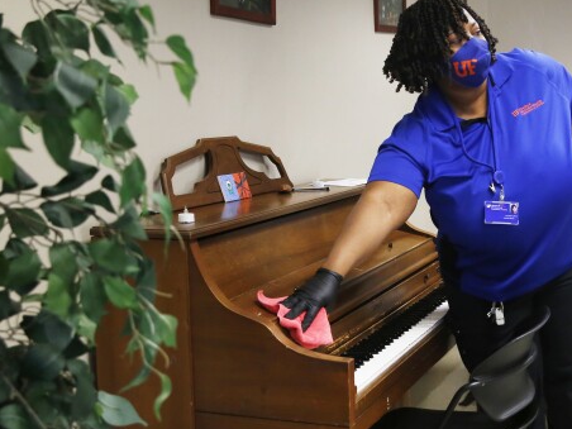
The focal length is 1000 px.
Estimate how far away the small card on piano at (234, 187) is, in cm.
286.1
